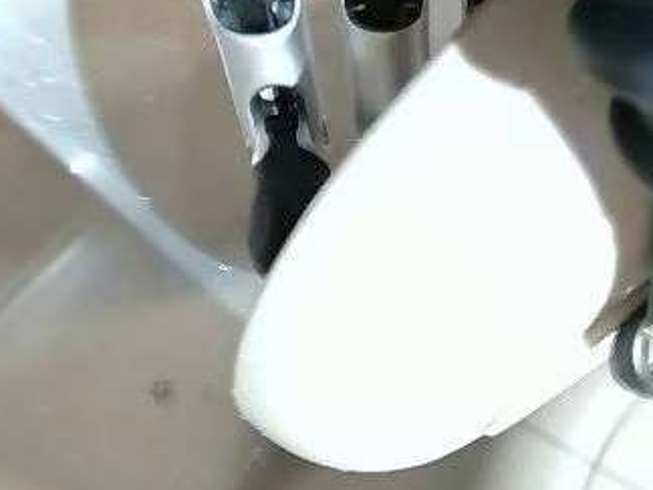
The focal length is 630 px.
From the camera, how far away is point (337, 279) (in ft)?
0.297

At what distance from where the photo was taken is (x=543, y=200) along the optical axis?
3.20 inches

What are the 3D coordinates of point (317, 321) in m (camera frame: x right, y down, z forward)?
(-0.001, 0.011, 0.095)

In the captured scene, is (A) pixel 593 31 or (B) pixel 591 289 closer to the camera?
(A) pixel 593 31

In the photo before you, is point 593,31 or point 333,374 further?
point 333,374

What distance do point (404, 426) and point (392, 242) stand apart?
38 mm

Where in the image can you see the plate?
(440,267)

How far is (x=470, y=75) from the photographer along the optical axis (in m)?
0.074

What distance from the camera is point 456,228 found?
8.5 centimetres

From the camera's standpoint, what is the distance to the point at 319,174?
4.98 inches

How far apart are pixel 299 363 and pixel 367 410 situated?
0.051 ft

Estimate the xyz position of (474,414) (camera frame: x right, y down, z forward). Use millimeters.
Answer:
(26, 30, 106)

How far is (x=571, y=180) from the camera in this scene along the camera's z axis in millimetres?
79

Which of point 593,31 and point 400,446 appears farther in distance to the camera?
point 400,446

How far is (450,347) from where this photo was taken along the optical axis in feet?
0.320

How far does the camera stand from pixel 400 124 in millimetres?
78

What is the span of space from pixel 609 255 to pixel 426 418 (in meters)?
0.043

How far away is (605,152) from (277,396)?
62mm
